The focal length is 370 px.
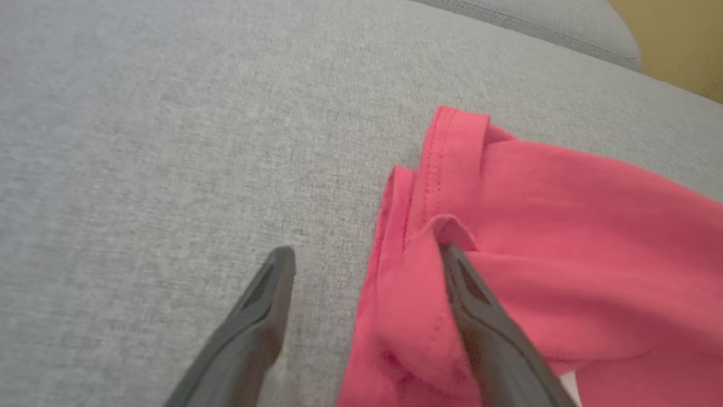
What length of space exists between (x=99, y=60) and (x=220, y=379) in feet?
0.503

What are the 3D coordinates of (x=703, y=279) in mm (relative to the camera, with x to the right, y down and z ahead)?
(122, 27, 125)

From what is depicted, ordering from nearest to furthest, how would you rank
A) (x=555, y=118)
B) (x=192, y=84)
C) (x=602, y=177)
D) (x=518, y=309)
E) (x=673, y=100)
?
(x=518, y=309)
(x=602, y=177)
(x=192, y=84)
(x=555, y=118)
(x=673, y=100)

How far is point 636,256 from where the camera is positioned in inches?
5.06

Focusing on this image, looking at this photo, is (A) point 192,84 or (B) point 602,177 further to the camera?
(A) point 192,84

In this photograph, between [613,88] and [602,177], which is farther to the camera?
[613,88]

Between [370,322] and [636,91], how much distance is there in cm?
30.6

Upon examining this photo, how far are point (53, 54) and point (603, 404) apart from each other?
0.241 meters

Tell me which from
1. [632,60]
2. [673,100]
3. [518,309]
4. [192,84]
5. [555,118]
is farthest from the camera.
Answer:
[632,60]

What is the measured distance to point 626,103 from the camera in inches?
10.15

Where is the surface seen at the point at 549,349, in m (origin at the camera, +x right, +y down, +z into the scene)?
(0.054, 0.042, 0.103)

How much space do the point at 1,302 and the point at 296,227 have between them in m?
0.080

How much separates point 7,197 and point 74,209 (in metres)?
0.020

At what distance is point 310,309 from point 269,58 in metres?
0.129

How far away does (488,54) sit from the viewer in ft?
0.825

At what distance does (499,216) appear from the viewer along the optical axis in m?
0.128

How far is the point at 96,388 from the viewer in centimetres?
8.5

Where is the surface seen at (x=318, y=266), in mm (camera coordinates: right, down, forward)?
(-14, 20, 117)

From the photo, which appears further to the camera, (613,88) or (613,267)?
(613,88)

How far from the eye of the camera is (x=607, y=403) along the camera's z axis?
0.357 feet

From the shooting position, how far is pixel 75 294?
9.5 centimetres

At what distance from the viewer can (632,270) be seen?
4.91 inches

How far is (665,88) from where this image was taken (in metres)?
0.318
